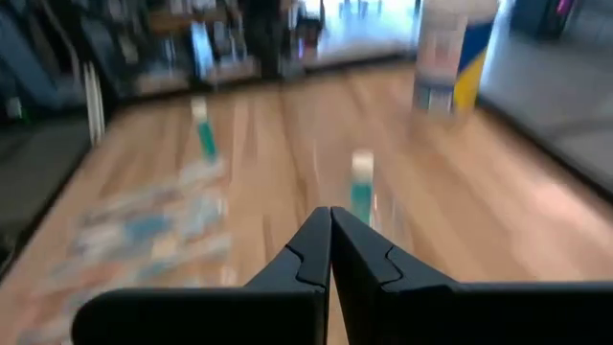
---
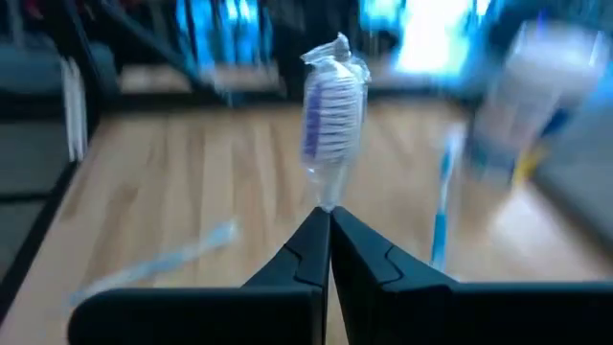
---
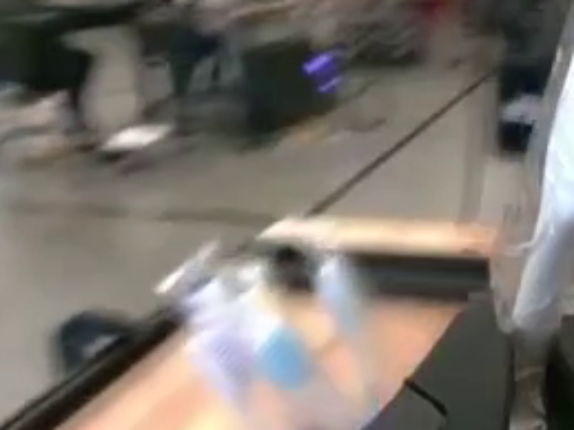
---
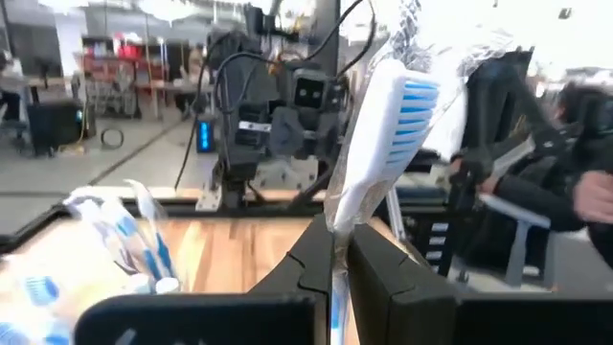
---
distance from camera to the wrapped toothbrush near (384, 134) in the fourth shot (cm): 8
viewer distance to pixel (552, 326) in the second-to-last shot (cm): 9
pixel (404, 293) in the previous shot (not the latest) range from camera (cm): 71
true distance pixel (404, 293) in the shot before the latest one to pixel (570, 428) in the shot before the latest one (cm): 64
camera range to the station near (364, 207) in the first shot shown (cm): 33
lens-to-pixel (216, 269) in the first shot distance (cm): 35
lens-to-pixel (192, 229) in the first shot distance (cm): 40
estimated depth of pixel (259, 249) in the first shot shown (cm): 36
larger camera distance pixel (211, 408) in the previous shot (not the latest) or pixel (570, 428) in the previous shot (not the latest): pixel (211, 408) in the previous shot (not the latest)
